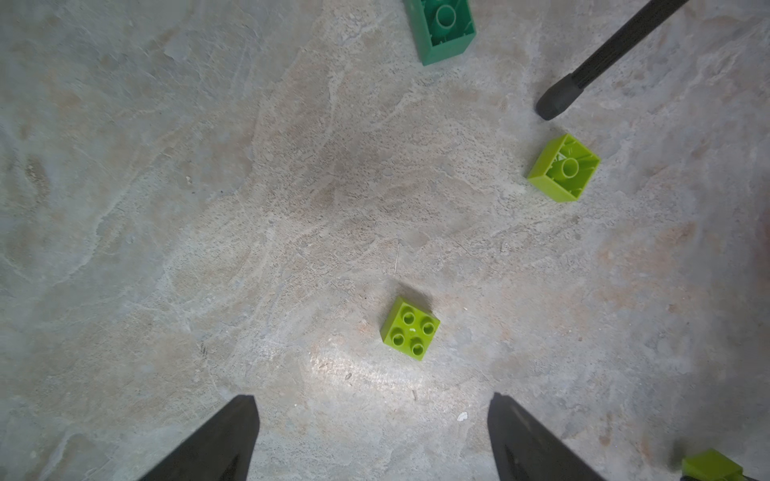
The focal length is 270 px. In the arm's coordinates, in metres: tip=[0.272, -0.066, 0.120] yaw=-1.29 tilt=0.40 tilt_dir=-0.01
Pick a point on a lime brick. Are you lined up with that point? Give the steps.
Lime brick: at (410, 328)
Going straight down, the gripper lands at: (358, 313)
Offset right in the picture ≈ 0.035 m
Offset up in the picture ≈ -0.006 m
Picture right, in the arm's axes = (cos(yaw), sin(yaw)) = (cos(-1.29), sin(-1.29)) = (0.277, -0.961)
Picture up, in the arm's axes = (-sin(yaw), cos(yaw)) = (0.961, 0.277)
Move = offset right × picture right + offset up × picture up = 0.035 × (0.277, -0.961) + (-0.006) × (0.961, 0.277) = (0.004, -0.035) m
Target = tip + move = (0.272, -0.066) + (0.004, -0.035) = (0.276, -0.101) m
Distance to move = √(0.004² + (-0.035)²) = 0.035 m
Lined up (within 0.02 m)? 0.035 ≥ 0.02, so no
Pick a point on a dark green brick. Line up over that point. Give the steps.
Dark green brick: at (443, 29)
Going straight down, the gripper lands at: (358, 313)
Offset right in the picture ≈ 0.053 m
Offset up in the picture ≈ 0.173 m
Picture right, in the arm's axes = (cos(yaw), sin(yaw)) = (cos(-1.29), sin(-1.29)) = (0.277, -0.961)
Picture up, in the arm's axes = (-sin(yaw), cos(yaw)) = (0.961, 0.277)
Move = offset right × picture right + offset up × picture up = 0.053 × (0.277, -0.961) + 0.173 × (0.961, 0.277) = (0.181, -0.003) m
Target = tip + move = (0.272, -0.066) + (0.181, -0.003) = (0.453, -0.069) m
Distance to move = √(0.181² + (-0.003)²) = 0.181 m
Already lined up (within 0.02 m)? 0.181 ≥ 0.02, so no
